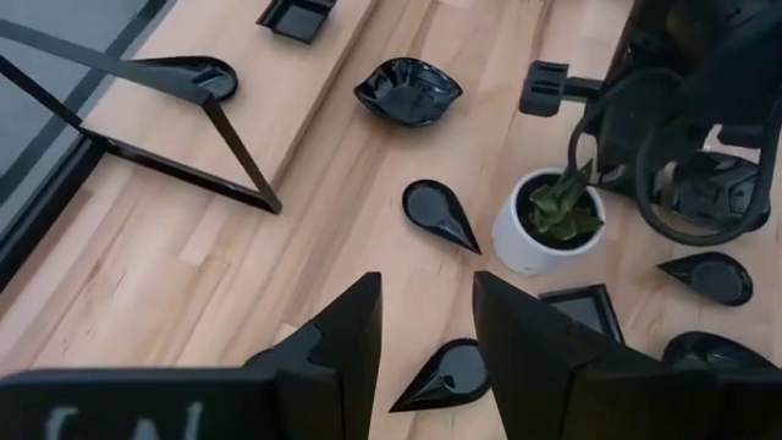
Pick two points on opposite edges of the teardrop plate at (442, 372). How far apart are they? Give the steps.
Actual size ≈ 4.1 cm
Edge pixels: (433, 354), (440, 407)
Apparent size = √((440 - 433)² + (407 - 354)²) = 53 px
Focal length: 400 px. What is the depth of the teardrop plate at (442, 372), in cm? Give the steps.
Distance from the camera = focal length · actual size / apparent size = 400 · 4.1 / 53 = 30.9 cm
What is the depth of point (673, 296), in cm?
36.2
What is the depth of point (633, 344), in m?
0.35
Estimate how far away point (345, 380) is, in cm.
6.1
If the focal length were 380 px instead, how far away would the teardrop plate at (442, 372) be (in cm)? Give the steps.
Distance from the camera = focal length · actual size / apparent size = 380 · 4.1 / 53 = 29.4 cm
